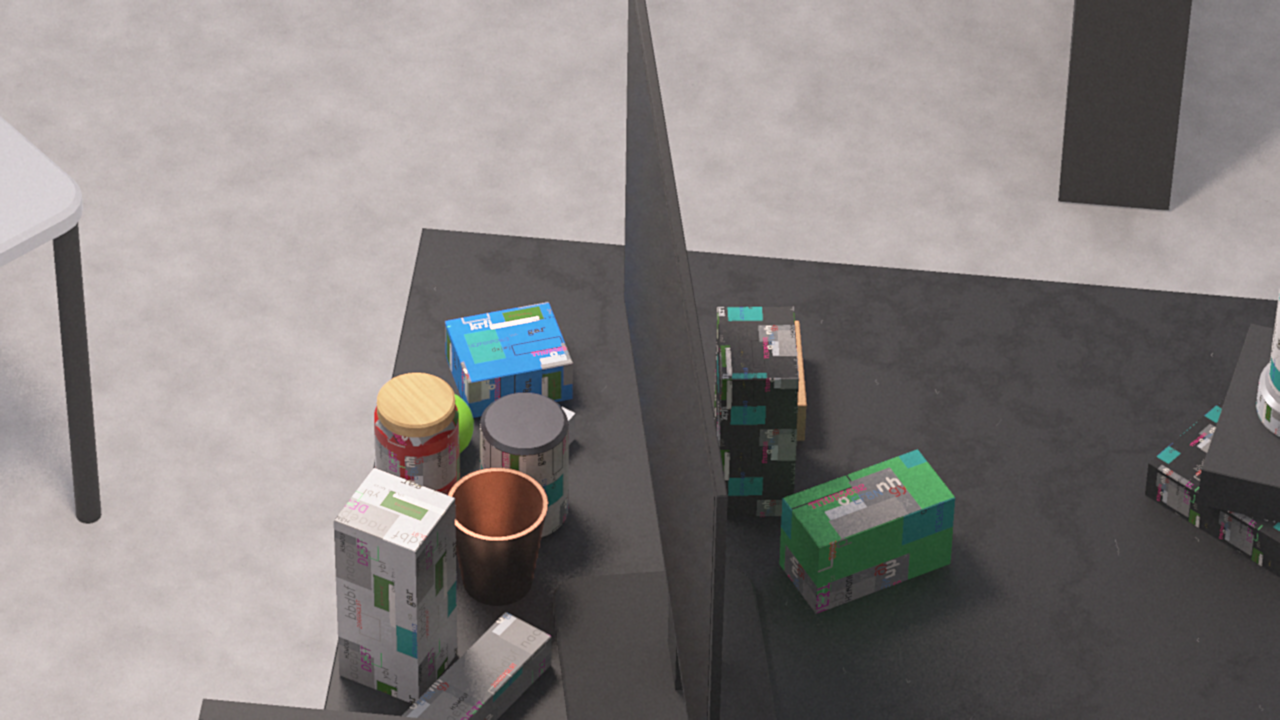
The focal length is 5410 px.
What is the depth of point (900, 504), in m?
4.50
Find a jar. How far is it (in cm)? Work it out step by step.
Pixel: (418, 431)
Edges: (417, 373), (417, 483)
Span in the image = 483 − 373 = 110 px
Physical span ≈ 9.2 cm
Distance from the camera = focal length × physical span / span in the image = 5410 × 9.2 / 110 = 452.5 cm
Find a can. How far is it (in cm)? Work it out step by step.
Pixel: (530, 447)
Edges: (481, 465), (568, 465)
Span in the image = 568 − 481 = 87 px
Physical span ≈ 7.3 cm
Distance from the camera = focal length × physical span / span in the image = 5410 × 7.3 / 87 = 453.9 cm
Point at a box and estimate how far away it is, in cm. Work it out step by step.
Pixel: (866, 531)
Edges: (780, 563), (954, 498)
Span in the image = √((954 − 780)² + (563 − 498)²) = 186 px
Physical span ≈ 15.7 cm
Distance from the camera = focal length × physical span / span in the image = 5410 × 15.7 / 186 = 456.7 cm
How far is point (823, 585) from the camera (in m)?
4.50
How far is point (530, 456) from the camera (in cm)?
450.6
